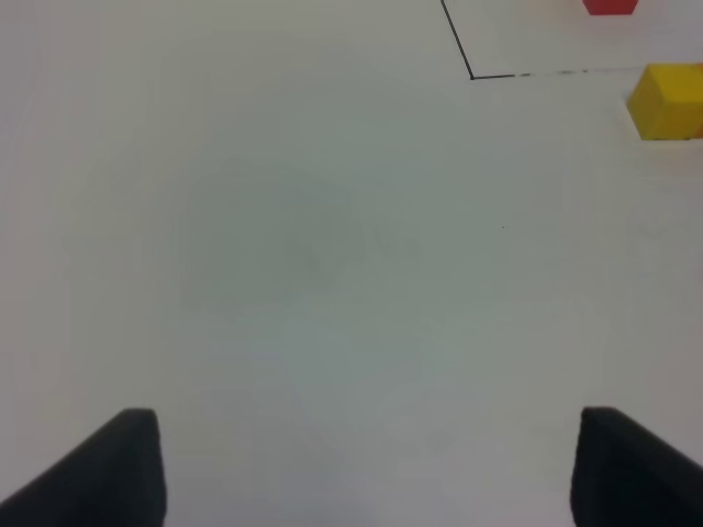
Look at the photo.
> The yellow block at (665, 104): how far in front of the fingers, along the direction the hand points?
369 millimeters
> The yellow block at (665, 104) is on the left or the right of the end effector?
right
